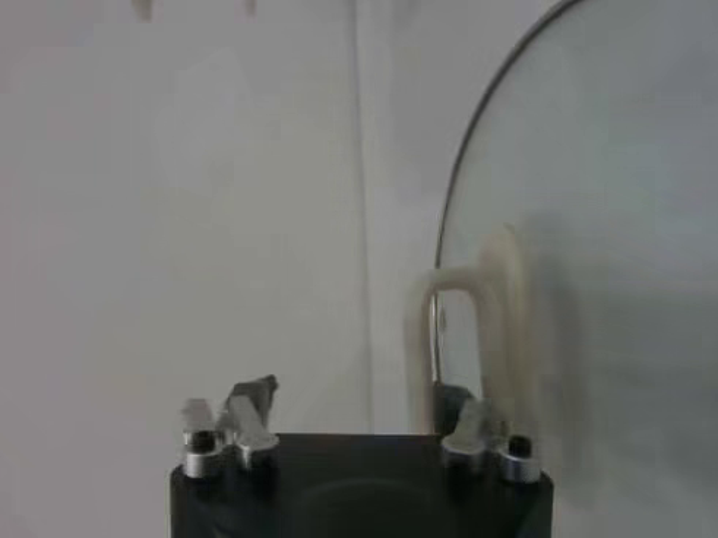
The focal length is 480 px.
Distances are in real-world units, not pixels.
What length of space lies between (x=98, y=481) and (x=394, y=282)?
403 mm

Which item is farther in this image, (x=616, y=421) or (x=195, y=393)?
(x=195, y=393)

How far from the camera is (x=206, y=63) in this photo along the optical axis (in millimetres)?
532

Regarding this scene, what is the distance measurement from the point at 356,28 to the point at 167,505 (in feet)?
1.906

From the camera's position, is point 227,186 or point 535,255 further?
point 227,186

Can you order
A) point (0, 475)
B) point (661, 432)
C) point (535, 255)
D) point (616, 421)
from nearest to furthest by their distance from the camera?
point (661, 432) < point (616, 421) < point (535, 255) < point (0, 475)

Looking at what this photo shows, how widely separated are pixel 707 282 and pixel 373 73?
0.399m

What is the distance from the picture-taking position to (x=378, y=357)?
1.764 ft

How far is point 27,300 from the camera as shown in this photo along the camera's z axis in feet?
1.655

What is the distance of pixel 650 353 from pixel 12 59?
630mm

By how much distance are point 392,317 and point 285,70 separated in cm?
30.7

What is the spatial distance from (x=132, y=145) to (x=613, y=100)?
1.603 ft

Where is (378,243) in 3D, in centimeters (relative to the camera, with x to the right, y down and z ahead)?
(1.9, -2.7, 50.9)

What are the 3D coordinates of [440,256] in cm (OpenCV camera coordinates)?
(5.8, -0.9, 35.0)

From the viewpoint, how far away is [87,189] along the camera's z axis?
0.513 metres

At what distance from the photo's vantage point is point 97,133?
0.513 metres

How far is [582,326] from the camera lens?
0.209 metres

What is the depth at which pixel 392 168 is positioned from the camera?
17.43 inches

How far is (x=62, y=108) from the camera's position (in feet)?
1.659

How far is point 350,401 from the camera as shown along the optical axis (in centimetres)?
56.8

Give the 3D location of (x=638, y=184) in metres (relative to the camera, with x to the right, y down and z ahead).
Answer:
(0.099, -0.030, 0.177)

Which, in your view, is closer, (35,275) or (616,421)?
(616,421)

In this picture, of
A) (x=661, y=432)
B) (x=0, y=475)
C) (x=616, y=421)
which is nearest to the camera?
(x=661, y=432)
